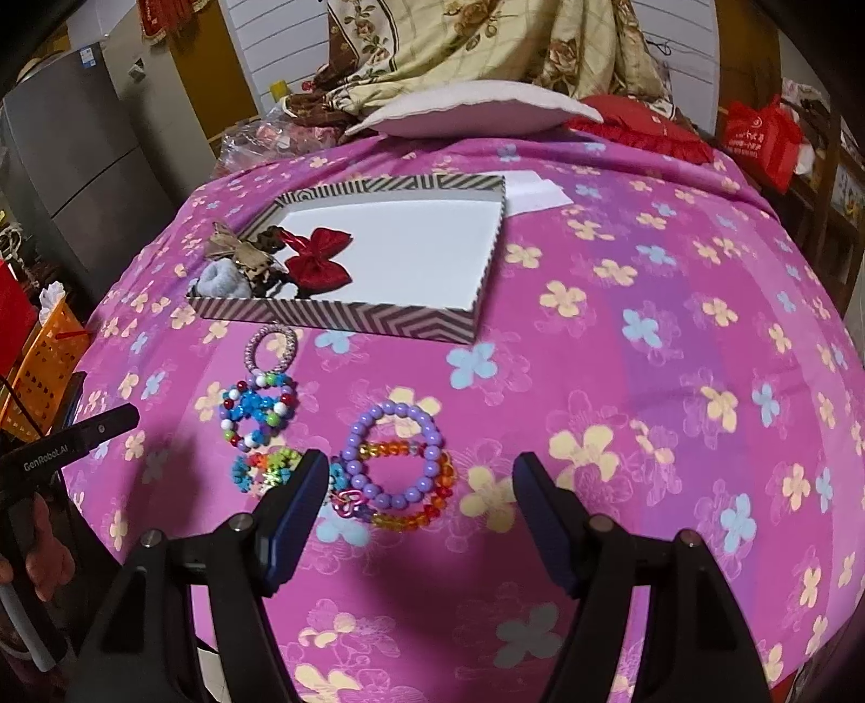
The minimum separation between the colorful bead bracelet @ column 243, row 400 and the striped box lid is 4.9cm.
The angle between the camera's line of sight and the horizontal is 52°.
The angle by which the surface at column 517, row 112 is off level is 57°.
